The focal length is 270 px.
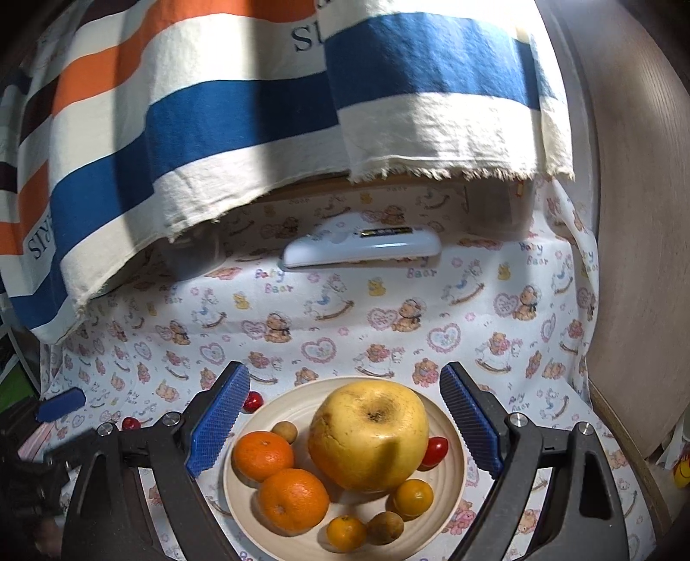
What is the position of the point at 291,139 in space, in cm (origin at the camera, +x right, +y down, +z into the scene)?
(-5.2, -14.7, 22.2)

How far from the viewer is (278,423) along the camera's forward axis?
0.221 meters

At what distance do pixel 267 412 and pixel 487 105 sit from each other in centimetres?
31.1

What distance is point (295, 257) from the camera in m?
0.232

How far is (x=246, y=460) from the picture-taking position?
0.534ft

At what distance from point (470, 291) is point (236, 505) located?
0.280 meters

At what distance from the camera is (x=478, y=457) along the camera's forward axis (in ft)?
0.222

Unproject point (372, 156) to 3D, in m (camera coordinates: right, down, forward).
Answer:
(0.018, -0.088, 0.157)

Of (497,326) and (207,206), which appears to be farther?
(497,326)

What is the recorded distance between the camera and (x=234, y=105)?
0.530 ft

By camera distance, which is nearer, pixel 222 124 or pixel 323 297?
pixel 222 124

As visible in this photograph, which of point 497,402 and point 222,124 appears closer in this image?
point 497,402

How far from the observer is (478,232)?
0.837 feet

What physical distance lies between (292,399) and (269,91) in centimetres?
30.1

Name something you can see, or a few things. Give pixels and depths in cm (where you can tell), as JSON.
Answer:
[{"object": "cream plate", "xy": [449, 509]}, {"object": "bear-print cloth", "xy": [345, 315], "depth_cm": 25.3}, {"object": "red cherry tomato", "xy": [436, 449], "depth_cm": 17.1}, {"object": "striped towel", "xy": [259, 108], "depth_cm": 18.5}, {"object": "wooden panel", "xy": [638, 259]}, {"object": "big yellow grapefruit", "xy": [369, 436], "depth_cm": 14.4}]

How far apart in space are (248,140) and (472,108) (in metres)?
0.173

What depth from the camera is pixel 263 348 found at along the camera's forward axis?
273 mm

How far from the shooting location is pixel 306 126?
22.4cm
